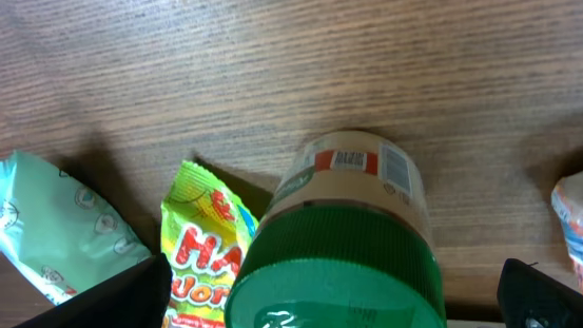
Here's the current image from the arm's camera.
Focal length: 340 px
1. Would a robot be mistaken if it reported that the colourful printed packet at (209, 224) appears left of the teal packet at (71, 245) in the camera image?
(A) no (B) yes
B
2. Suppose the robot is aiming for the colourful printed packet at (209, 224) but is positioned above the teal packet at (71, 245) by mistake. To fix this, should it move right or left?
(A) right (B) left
A
